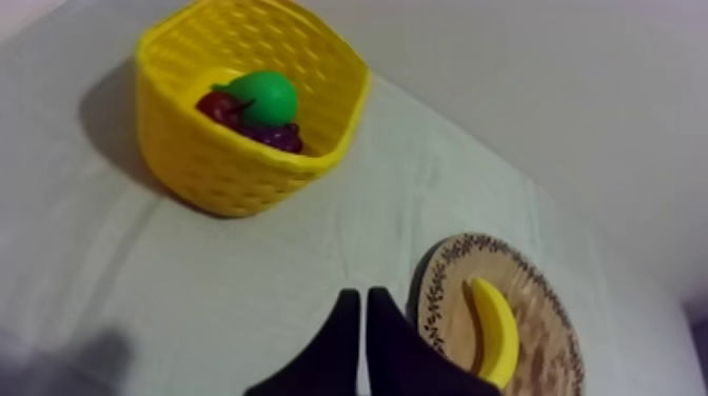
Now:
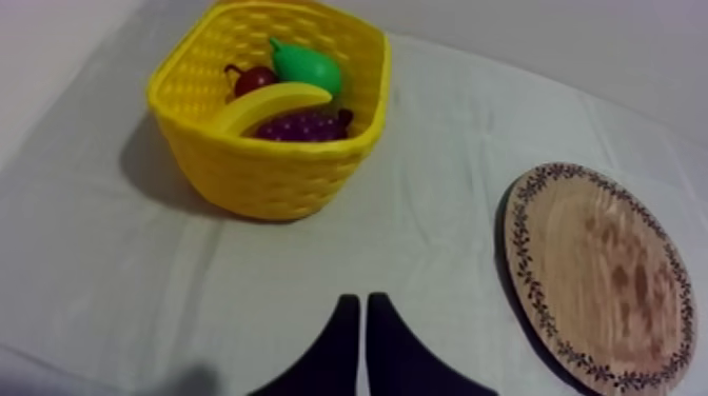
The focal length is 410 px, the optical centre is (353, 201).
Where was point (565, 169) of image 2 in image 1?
[491, 242]
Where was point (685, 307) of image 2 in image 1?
[574, 393]
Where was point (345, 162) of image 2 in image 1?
[297, 177]
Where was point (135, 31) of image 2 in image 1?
out of view
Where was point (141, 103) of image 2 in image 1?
[115, 56]
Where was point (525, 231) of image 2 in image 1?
[440, 289]
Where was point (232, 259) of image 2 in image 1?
[161, 237]
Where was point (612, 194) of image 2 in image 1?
[529, 276]
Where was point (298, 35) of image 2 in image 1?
[287, 42]
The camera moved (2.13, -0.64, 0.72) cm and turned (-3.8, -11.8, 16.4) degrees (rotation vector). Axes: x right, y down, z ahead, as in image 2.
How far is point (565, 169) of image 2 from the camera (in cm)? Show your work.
Same point in image 1: (491, 242)
Lens distortion: too large to triangulate
Depth by eye ≈ 48.4 cm
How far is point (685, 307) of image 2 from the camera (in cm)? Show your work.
Same point in image 1: (574, 393)
Lens distortion: too large to triangulate
Depth by eye ≈ 37.5 cm
